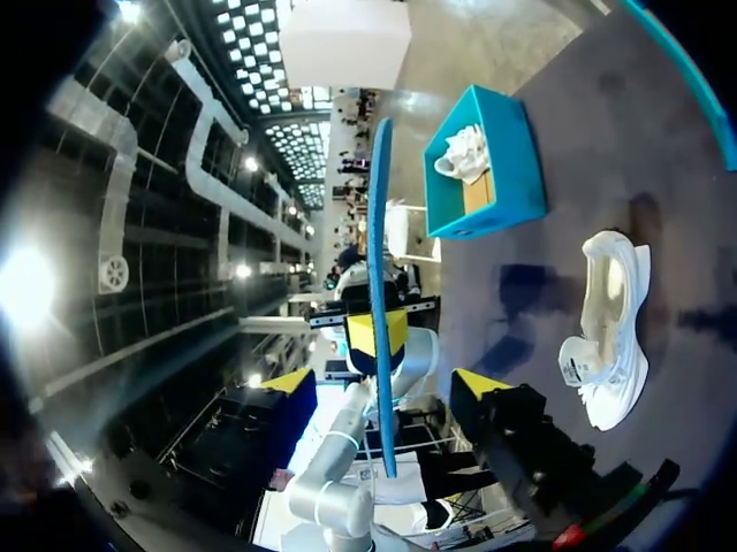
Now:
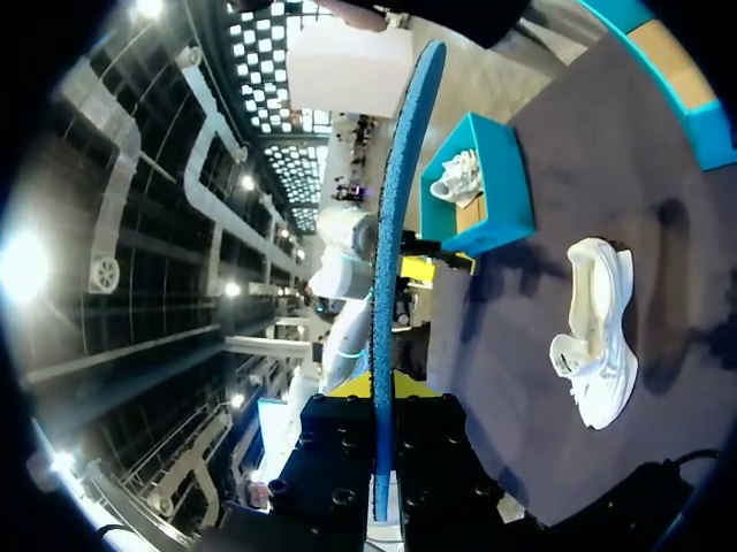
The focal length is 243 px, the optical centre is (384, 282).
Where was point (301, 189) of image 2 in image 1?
[306, 165]
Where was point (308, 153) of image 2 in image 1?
[310, 130]
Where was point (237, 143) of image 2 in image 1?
[237, 126]
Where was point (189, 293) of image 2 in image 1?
[200, 280]
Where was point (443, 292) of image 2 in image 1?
[452, 271]
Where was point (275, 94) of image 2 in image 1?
[272, 75]
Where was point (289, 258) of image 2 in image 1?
[298, 234]
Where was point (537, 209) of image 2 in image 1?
[548, 189]
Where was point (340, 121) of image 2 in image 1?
[340, 96]
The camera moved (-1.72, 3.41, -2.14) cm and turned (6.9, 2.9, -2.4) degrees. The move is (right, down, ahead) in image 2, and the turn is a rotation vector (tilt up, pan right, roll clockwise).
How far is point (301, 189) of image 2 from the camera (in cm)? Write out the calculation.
In image 1: (306, 165)
Lens distortion: too large to triangulate
Depth by eye: about 747.5 cm
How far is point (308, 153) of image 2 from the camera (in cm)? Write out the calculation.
In image 1: (310, 130)
Lens distortion: too large to triangulate
Depth by eye: about 683.9 cm
